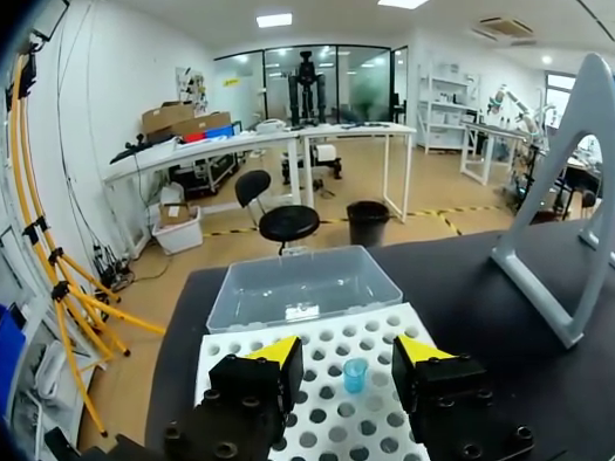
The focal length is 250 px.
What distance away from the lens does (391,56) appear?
14.501 feet

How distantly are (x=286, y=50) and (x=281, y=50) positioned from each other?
0.10 m

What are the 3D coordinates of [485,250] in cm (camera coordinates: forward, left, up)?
(27.1, -23.6, -2.5)

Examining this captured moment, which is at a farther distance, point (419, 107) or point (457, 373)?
point (419, 107)

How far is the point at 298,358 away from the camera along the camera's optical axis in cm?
10.2

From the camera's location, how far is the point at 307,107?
104.56 inches

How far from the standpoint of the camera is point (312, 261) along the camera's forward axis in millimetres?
238

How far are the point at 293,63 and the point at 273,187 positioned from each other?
3.60 meters

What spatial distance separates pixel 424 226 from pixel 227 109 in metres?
4.96

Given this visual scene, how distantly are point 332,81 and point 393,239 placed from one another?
4575 mm

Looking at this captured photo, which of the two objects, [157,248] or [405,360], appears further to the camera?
[157,248]

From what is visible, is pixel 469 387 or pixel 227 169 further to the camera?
pixel 227 169

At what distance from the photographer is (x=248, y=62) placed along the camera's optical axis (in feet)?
14.62

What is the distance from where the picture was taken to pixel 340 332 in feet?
0.41

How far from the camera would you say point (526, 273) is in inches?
8.00

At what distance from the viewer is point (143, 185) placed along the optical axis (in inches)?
88.81

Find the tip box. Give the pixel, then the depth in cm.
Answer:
(311, 455), 7.0 cm

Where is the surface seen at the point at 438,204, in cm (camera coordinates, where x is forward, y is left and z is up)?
(213.3, -123.8, 26.8)
